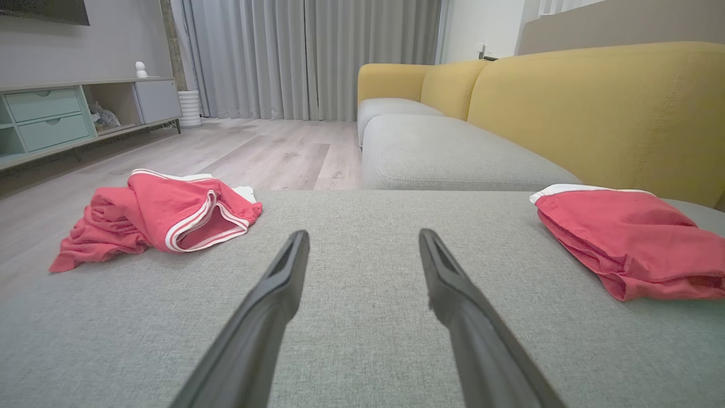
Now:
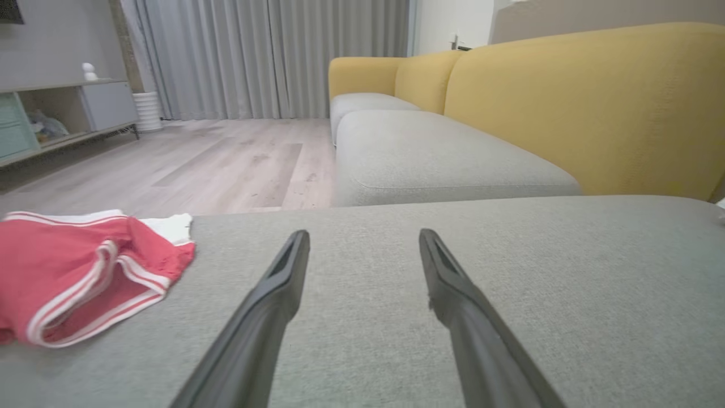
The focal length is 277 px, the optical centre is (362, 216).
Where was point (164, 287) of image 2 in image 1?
[246, 226]
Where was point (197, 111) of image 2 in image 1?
[233, 110]
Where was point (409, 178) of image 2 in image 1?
[427, 172]
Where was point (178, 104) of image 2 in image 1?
[216, 103]
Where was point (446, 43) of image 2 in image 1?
[474, 52]
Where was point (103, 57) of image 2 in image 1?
[151, 57]
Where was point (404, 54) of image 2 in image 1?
[432, 62]
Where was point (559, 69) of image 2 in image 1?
[574, 81]
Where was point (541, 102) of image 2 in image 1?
[557, 111]
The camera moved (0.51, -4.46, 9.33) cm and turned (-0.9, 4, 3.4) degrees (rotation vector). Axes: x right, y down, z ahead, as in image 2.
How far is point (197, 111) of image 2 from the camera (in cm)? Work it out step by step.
In image 1: (233, 110)
Lens distortion: small
With the camera's turn undone = (233, 110) rotated by (0.9, -4, -3.4) degrees = (201, 110)
Parallax in x = 201 − 197 = 4 px, too small to triangulate
Estimated depth ≈ 329.1 cm
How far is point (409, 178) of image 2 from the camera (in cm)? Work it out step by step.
In image 1: (427, 172)
Lens distortion: small
With the camera's turn undone = (427, 172) rotated by (0.9, -4, -3.4) degrees = (404, 165)
Parallax in y = 165 − 178 = -13 px
Pixels from centre = 165 − 216 = -51 px
Depth = (focal length × move down − pixels from centre × move ahead) / parallax = (277 × (-4.46) − (-51) × 9.33) / (-13) = (-1235.42 − (-475.83)) / (-13) = -759.59 / (-13) = 58.4 cm
